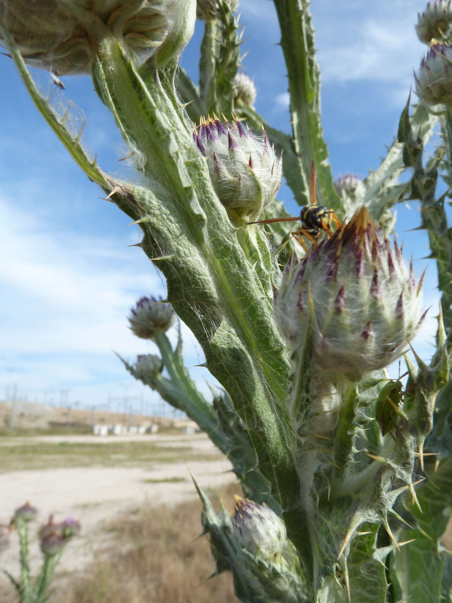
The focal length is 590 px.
Of the pair the purple thistle floret at (350, 300) and the wasp at (310, 218), the one farther out is the wasp.
Measured in 3D, the distance from the purple thistle floret at (350, 300) to the point at (347, 495) is 3.8 centimetres.
The estimated depth of the point at (201, 226) from the camera is 11.0 centimetres.
The image puts the point at (347, 495) at a depth of 10.8 centimetres.
The distance from the camera to the point at (57, 35) is 10.5 centimetres.
